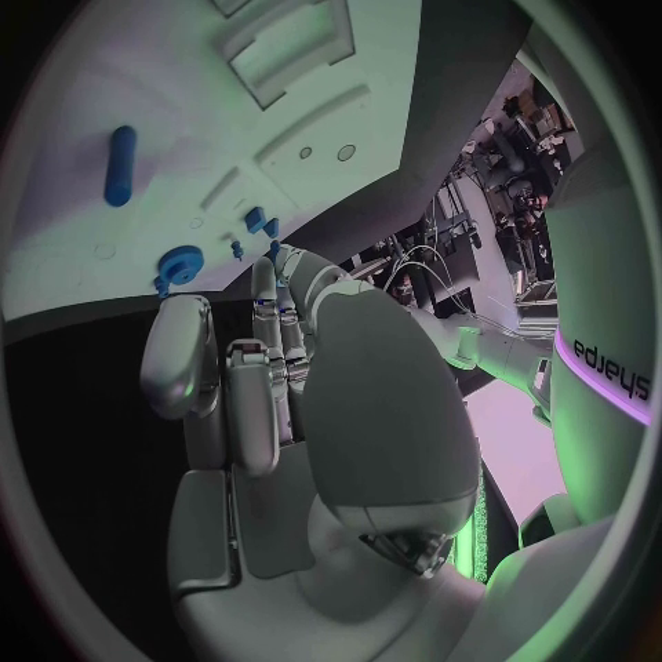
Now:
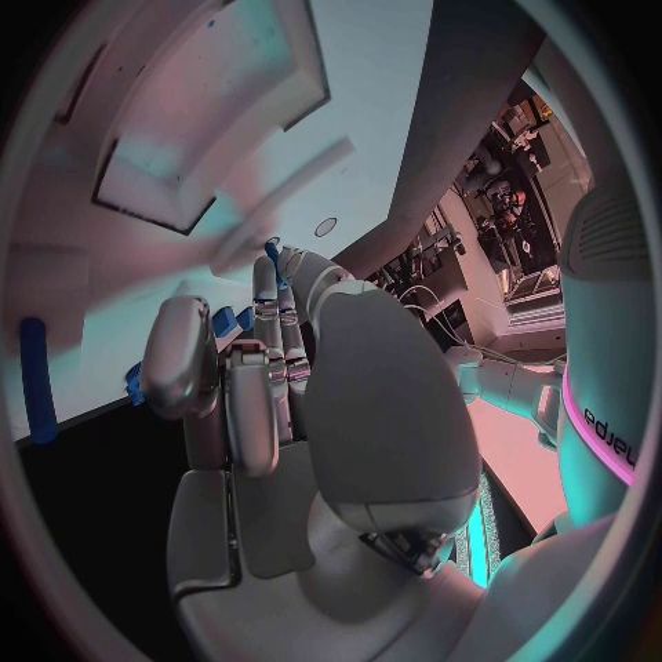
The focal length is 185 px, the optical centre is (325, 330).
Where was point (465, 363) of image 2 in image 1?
[466, 326]
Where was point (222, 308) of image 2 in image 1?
[255, 208]
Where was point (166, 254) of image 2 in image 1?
[231, 136]
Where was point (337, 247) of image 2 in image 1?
[355, 184]
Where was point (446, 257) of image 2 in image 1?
[460, 243]
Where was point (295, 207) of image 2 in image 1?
[326, 127]
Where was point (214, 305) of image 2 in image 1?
[250, 202]
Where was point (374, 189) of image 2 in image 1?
[386, 133]
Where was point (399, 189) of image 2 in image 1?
[409, 141]
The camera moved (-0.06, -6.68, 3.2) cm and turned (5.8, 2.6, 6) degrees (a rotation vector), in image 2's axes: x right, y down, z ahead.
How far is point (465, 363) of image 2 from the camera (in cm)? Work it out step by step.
Same point in image 1: (466, 326)
Lens distortion: too large to triangulate
Depth by eye: about 37.9 cm
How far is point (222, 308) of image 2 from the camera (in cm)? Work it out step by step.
Same point in image 1: (255, 208)
Lens distortion: too large to triangulate
Depth by eye: about 16.2 cm
